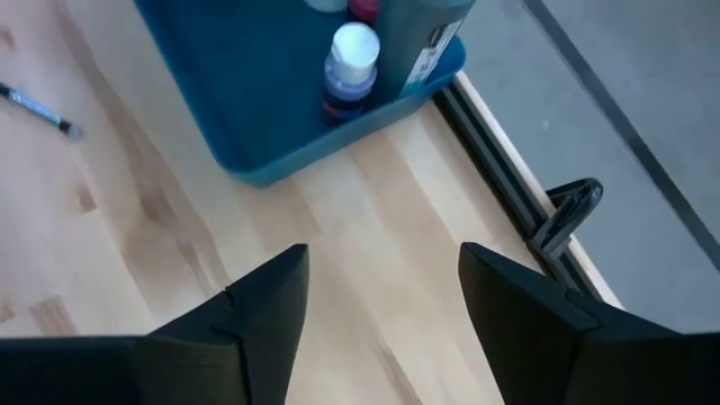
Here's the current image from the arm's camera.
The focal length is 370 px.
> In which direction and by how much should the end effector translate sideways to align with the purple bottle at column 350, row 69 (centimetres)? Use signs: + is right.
-1.5
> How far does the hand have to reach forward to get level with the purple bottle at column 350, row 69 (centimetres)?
12.5
